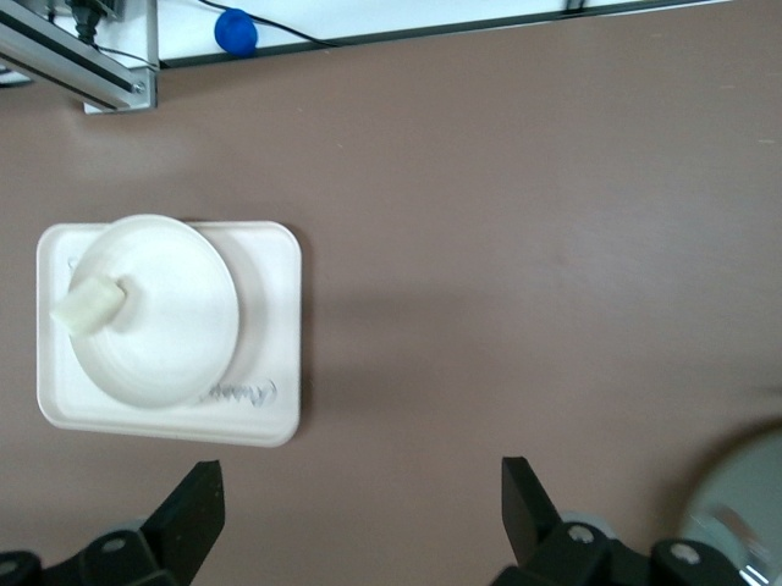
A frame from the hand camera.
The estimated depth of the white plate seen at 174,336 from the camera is 49.3 centimeters.
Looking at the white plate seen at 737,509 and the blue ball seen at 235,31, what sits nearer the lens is the white plate.
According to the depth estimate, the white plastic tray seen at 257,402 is 47.7 centimeters from the camera.
